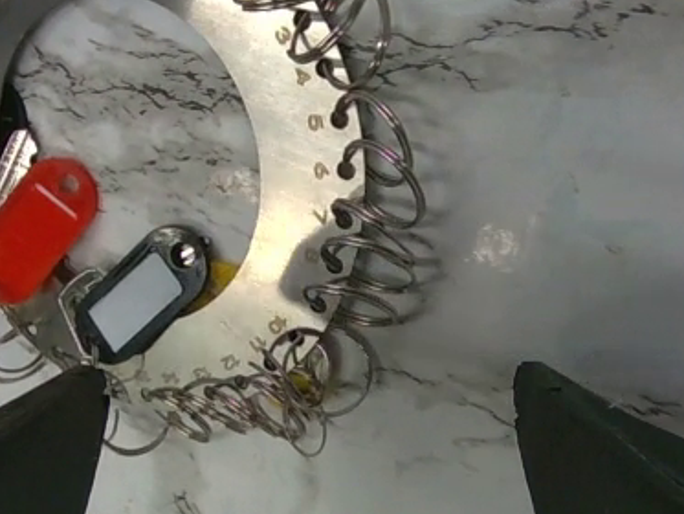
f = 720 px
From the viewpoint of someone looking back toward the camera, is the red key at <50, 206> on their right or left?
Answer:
Right
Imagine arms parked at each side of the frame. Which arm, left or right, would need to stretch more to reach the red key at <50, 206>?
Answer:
Right
